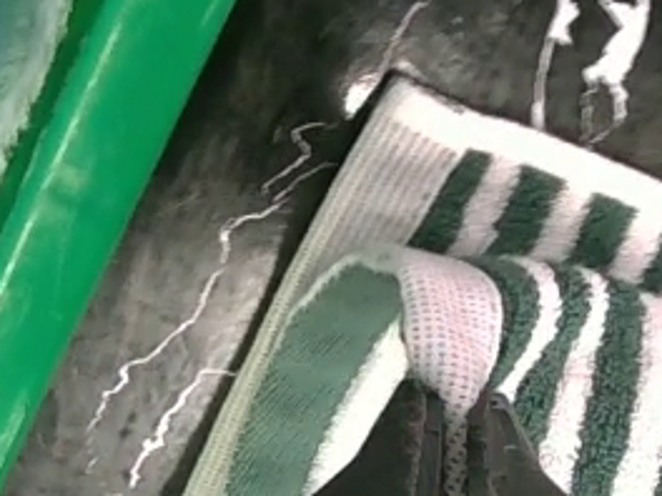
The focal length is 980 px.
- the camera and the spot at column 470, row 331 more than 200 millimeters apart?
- No.
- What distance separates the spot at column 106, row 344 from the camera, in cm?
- 19.0 centimeters.
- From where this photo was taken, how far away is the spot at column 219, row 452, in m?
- 0.200 meters.
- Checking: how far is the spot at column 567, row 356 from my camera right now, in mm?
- 174 millimeters.
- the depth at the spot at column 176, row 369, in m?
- 0.194 meters.
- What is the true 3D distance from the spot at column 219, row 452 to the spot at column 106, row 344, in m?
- 0.031 meters.
